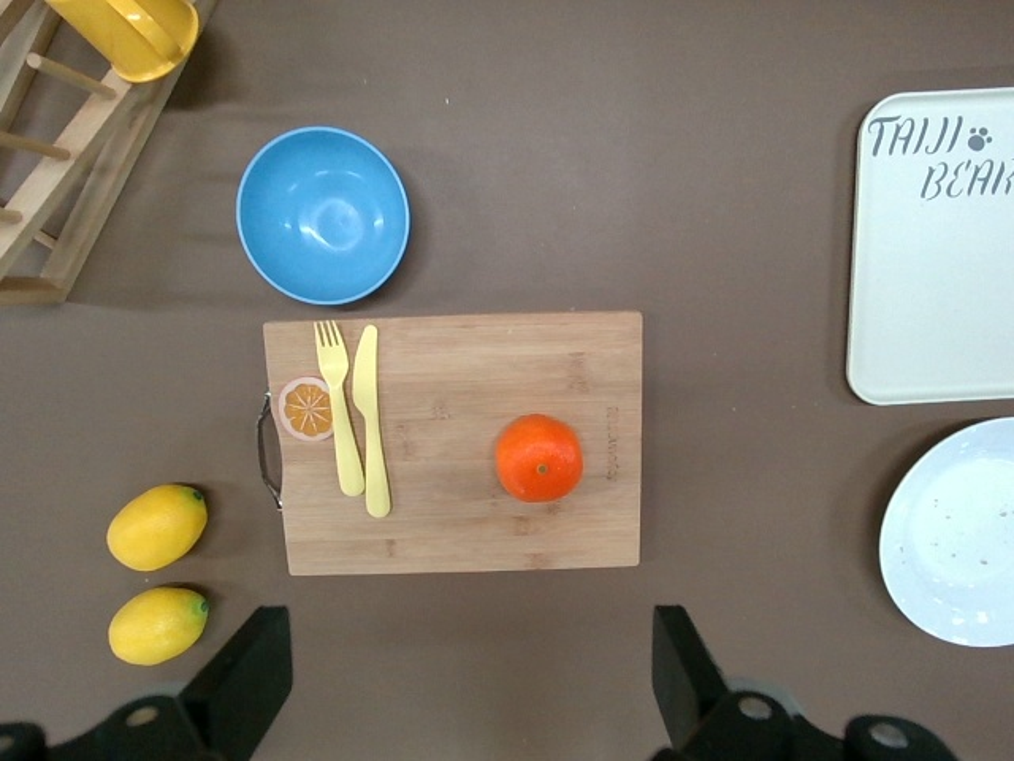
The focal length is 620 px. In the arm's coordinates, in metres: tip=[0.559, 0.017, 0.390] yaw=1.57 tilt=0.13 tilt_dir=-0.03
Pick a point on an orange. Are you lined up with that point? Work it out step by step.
Orange: at (541, 463)
Going straight down, the gripper lands at: (501, 365)
Gap right in the image ≈ 0.031 m
Gap up in the image ≈ -0.070 m
Image right, in the arm's axes = (cos(yaw), sin(yaw)) = (cos(1.57), sin(1.57)) = (0.001, 1.000)
Image up, in the arm's axes = (-sin(yaw), cos(yaw)) = (-1.000, 0.001)
Move = gap right × image right + gap up × image up = 0.031 × (0.001, 1.000) + (-0.070) × (-1.000, 0.001) = (0.070, 0.031) m
Goal = tip + move = (0.559, 0.017) + (0.070, 0.031) = (0.629, 0.048) m
Length of the move = √(0.070² + 0.031²) = 0.077 m
Lined up (within 0.02 m)? 0.077 ≥ 0.02, so no
